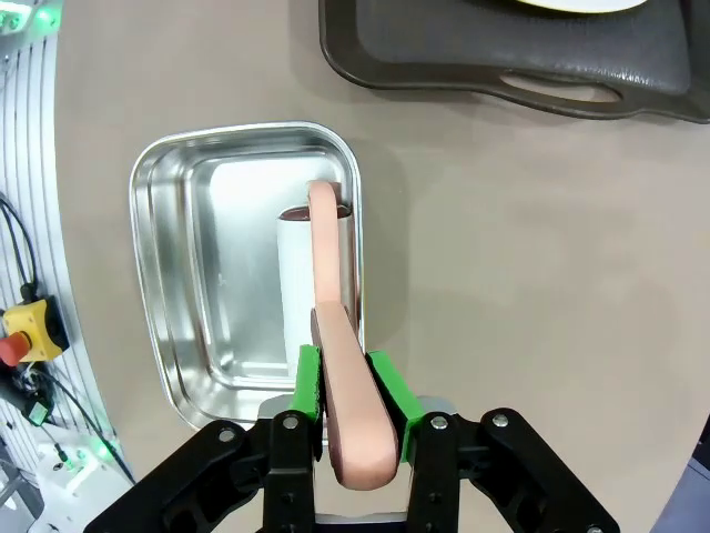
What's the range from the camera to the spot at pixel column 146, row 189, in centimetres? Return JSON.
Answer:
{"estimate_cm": 20.3}
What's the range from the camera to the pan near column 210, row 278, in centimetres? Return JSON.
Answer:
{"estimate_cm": 26.4}
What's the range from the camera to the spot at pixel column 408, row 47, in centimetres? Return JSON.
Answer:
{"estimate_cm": 21.5}
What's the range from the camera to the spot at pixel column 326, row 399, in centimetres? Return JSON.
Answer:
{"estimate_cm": 12.6}
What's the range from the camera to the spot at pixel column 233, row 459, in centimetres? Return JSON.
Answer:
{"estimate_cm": 9.1}
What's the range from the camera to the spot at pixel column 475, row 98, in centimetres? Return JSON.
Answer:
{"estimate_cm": 22.5}
